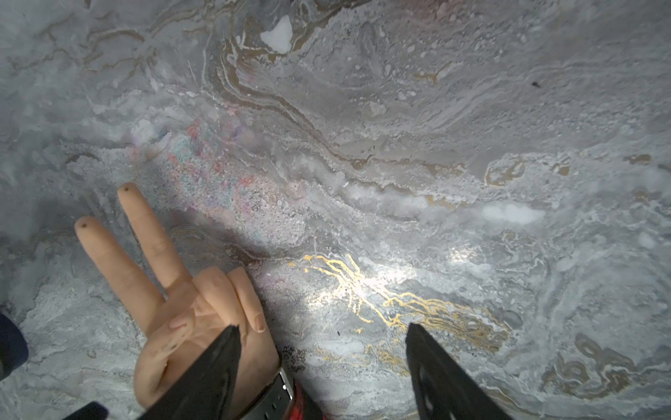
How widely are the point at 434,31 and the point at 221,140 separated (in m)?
0.156

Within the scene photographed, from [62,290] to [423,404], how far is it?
0.344 metres

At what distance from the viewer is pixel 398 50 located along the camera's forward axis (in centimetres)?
14.4

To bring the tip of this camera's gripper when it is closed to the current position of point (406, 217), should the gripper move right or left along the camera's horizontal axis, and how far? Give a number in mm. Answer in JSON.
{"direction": "right", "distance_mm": 56}

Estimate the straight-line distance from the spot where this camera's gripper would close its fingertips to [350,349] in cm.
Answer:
11.8

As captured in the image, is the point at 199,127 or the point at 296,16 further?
the point at 199,127

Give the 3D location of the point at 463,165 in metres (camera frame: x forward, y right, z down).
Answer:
(0.151, 0.089, -0.024)

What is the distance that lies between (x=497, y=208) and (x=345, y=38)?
0.461ft

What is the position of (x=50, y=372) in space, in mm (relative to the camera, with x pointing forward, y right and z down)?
(275, -322, 183)

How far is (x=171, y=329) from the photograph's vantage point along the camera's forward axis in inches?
5.85

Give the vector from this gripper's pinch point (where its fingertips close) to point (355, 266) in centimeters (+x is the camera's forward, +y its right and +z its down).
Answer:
(8.3, 2.2, -0.8)

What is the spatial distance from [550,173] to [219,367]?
0.198 metres

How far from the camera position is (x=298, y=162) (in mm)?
169

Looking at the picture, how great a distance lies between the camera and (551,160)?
0.466ft

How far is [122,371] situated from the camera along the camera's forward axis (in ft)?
0.826

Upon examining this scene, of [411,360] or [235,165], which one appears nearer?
[411,360]

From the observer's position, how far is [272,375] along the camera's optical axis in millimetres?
190

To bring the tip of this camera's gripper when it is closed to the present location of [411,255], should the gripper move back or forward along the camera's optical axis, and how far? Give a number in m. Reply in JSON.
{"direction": "forward", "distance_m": 0.074}

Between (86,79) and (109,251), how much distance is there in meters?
0.132

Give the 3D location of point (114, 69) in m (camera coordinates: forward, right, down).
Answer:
(0.179, -0.161, -0.097)

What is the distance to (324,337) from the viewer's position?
197 millimetres

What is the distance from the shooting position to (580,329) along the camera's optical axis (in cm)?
15.9

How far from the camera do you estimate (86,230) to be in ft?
0.504

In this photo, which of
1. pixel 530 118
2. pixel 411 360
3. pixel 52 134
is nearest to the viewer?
pixel 411 360

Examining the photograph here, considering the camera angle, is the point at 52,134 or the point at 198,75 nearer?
the point at 198,75

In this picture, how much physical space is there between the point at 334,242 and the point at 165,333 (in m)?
0.122

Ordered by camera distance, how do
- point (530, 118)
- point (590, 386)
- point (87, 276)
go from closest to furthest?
point (530, 118)
point (590, 386)
point (87, 276)
